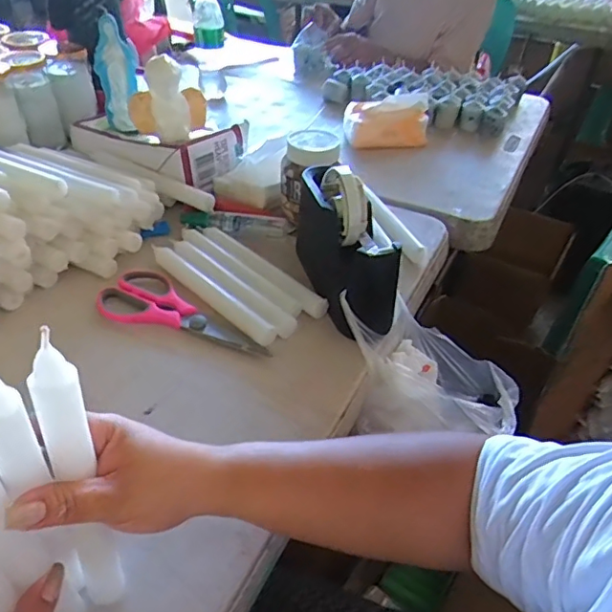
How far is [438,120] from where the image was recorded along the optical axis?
100.9cm

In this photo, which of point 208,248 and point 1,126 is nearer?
point 208,248

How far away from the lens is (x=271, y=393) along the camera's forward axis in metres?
0.50

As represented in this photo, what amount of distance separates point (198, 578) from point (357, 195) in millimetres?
358

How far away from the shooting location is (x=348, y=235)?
550 millimetres

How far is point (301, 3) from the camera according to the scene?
2.40 meters

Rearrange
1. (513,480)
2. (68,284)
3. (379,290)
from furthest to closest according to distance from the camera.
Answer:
(68,284) → (379,290) → (513,480)

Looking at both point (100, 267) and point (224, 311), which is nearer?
point (224, 311)

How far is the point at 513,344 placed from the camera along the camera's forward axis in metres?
1.25

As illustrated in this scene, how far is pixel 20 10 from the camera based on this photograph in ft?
5.67

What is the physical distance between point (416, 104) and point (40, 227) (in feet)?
2.12

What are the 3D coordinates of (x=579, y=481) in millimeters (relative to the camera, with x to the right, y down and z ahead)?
(148, 95, 294)

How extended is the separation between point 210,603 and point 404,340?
0.34m

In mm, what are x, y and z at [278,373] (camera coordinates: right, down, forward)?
(-26, 64, 512)

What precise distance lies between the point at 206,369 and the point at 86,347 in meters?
0.12

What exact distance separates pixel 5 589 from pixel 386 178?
2.472ft

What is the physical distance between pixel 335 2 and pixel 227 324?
7.490ft

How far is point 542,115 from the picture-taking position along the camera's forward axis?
43.58 inches

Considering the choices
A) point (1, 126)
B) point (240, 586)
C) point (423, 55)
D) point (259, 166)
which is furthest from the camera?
point (423, 55)

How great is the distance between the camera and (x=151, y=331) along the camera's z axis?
550 millimetres

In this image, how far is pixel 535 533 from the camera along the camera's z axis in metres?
0.29

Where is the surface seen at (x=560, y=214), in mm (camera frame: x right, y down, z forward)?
(766, -274, 1631)

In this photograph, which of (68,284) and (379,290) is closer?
(379,290)
